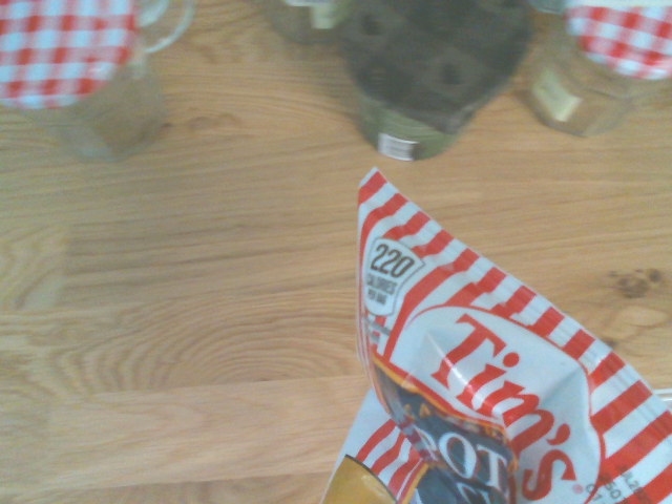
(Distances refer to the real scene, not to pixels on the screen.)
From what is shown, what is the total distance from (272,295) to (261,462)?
0.088 meters

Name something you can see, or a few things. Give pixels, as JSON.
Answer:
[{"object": "chip bag", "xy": [494, 390]}]

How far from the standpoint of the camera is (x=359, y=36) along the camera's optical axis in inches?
12.41

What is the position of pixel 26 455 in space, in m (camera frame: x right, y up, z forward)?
(-0.164, -0.111, 0.340)

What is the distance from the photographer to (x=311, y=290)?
1.164 ft

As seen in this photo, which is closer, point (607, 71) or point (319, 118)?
point (607, 71)

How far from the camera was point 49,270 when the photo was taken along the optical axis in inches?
14.27

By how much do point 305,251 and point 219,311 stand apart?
5.8 centimetres

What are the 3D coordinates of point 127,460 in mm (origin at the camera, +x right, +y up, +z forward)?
(-110, -112, 337)

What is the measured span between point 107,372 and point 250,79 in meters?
0.191

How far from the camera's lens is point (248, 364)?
345 millimetres

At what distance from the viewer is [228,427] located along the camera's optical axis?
0.337 m

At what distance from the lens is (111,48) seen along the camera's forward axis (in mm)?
303

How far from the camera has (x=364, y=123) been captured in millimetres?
357

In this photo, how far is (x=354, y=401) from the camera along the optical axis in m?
0.337

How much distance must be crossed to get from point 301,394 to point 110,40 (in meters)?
0.200
